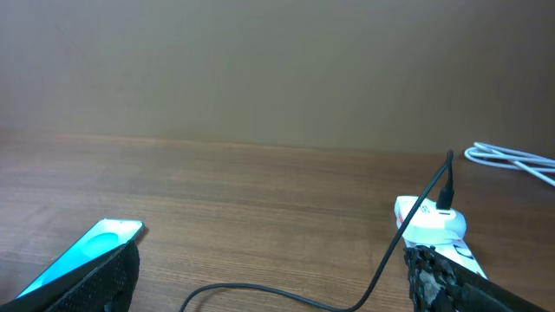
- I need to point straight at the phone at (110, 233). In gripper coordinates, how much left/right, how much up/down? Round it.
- To line the gripper up with the phone at (110, 233) in its own frame, it should move 22 cm left and 17 cm down.
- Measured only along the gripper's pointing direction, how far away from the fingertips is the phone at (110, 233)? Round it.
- The axial distance from the jaws to the phone at (110, 233) is 22 cm.
